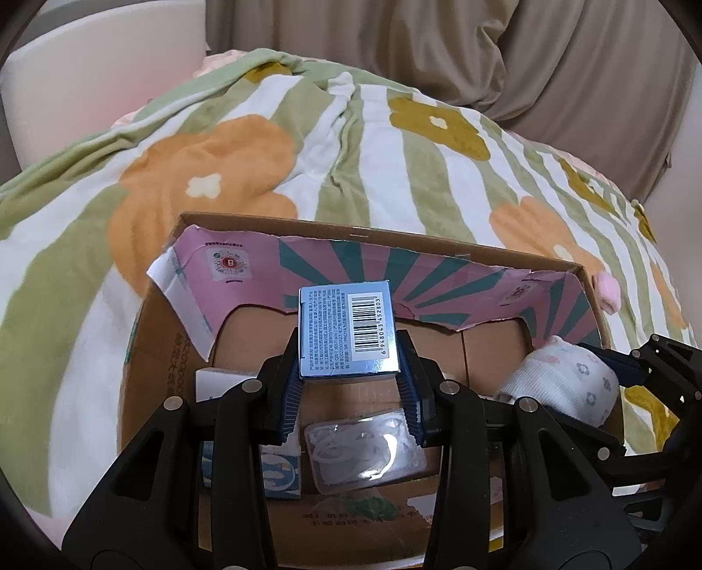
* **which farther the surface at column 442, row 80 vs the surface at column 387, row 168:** the surface at column 442, row 80
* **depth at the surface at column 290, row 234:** 152 millimeters
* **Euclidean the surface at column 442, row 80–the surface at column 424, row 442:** 890 millimeters
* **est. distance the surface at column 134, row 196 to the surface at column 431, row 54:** 844 millimeters
